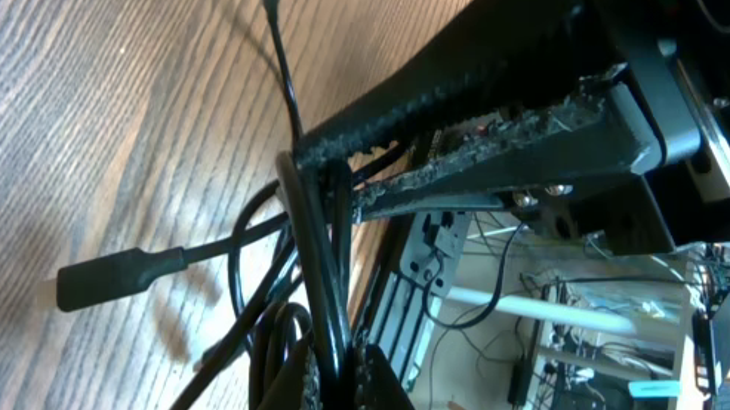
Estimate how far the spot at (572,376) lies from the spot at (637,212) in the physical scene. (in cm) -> 270.3 centimetres.
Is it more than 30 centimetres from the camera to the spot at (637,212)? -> No.
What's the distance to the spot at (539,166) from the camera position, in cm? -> 11.1 centimetres.
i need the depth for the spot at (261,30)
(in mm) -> 299 millimetres.
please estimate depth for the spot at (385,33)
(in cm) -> 37.8 centimetres.
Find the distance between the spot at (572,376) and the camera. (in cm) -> 250.5 centimetres.
